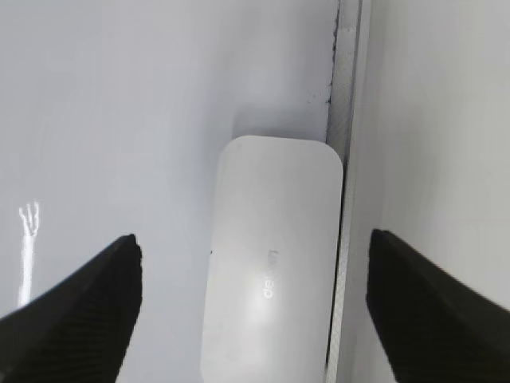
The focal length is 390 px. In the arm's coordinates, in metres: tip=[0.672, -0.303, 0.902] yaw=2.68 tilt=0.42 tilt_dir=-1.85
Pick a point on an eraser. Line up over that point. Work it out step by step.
Eraser: at (273, 262)
Going straight down, the gripper lands at: (263, 221)
Gap right in the image ≈ 0.005 m
Gap up in the image ≈ -0.022 m
Image right, in the arm's axes = (cos(yaw), sin(yaw)) = (cos(2.68), sin(2.68)) = (-0.895, 0.445)
Image up, in the arm's axes = (-sin(yaw), cos(yaw)) = (-0.445, -0.895)
Move = gap right * image right + gap up * image up = 0.005 * (-0.895, 0.445) + (-0.022) * (-0.445, -0.895) = (0.005, 0.022) m
Goal = tip + move = (0.672, -0.303) + (0.005, 0.022) = (0.677, -0.281) m
Length of the move = sqrt(0.005^2 + 0.022^2) = 0.023 m
Lined up already (within 0.02 m)? 0.023 >= 0.02, so no
